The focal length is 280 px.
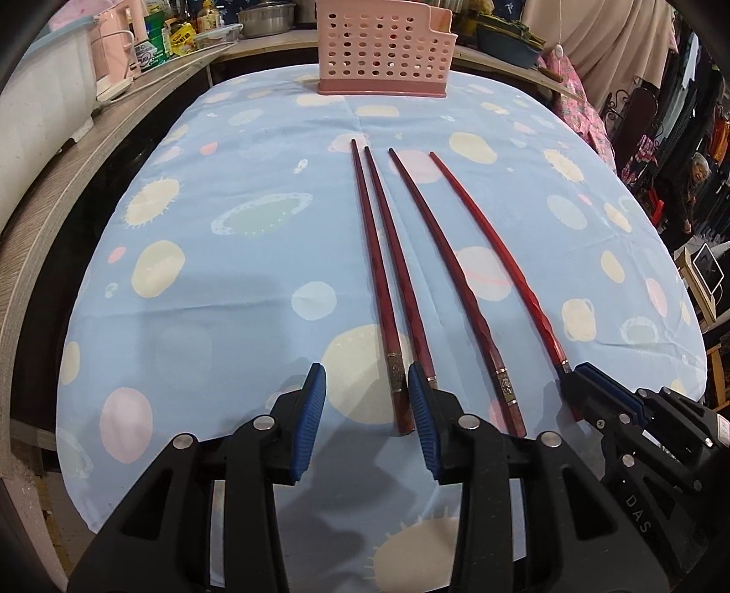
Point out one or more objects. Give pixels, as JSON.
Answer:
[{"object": "pink holder", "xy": [383, 49]}]

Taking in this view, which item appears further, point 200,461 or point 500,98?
point 500,98

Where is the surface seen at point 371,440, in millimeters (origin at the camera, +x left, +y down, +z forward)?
(-2, 67, 117)

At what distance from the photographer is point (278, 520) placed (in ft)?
0.305

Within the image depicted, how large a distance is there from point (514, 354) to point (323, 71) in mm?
380

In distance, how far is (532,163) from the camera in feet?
0.807

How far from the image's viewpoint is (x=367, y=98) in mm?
295

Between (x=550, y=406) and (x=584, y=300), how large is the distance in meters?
0.090

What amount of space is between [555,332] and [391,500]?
0.137 metres

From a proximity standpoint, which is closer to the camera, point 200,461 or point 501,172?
point 200,461

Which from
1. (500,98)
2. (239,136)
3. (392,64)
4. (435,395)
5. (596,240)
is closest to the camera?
(435,395)

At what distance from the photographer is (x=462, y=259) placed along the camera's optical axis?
0.561 feet

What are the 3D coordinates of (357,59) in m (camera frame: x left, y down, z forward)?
(0.011, -0.301, 0.263)

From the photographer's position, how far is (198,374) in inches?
4.95

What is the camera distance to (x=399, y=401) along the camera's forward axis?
0.126 metres

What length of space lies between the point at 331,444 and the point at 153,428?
0.100 m

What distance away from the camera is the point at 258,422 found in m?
0.076

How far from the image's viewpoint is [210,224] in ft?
0.578
